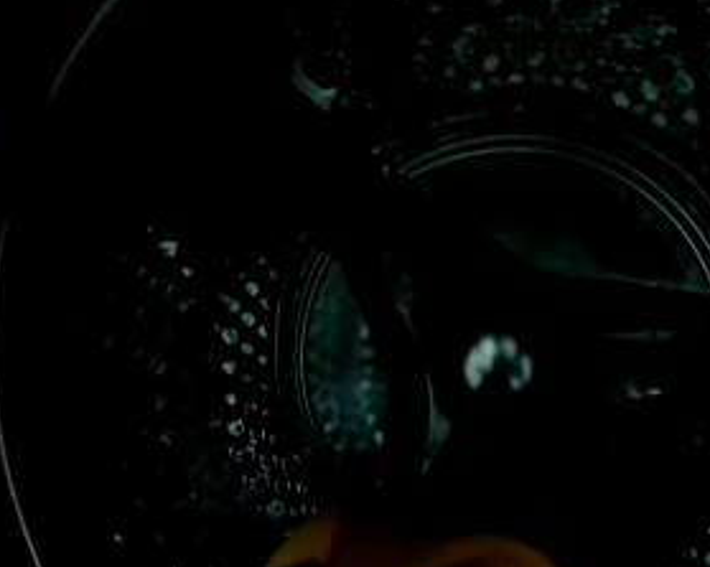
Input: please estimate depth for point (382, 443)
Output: ~0.423 m
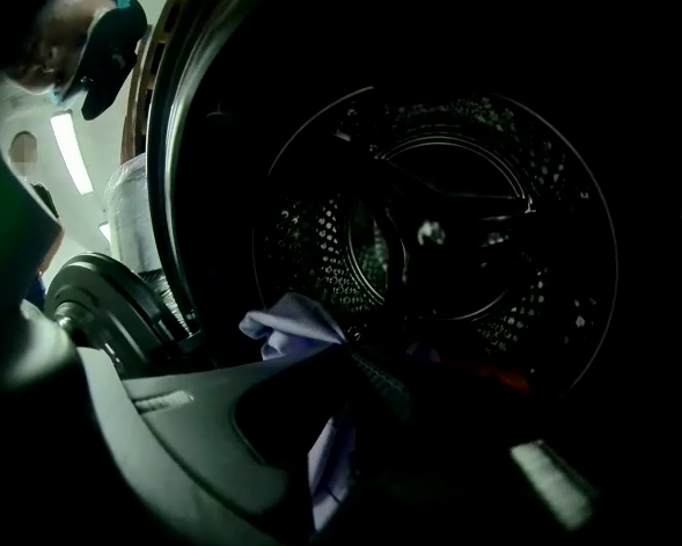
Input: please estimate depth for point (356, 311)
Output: ~0.526 m
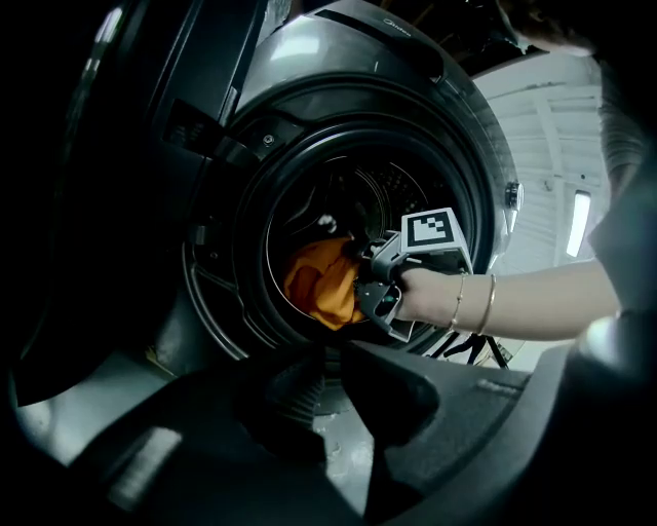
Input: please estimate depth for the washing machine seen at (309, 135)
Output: ~0.126 m
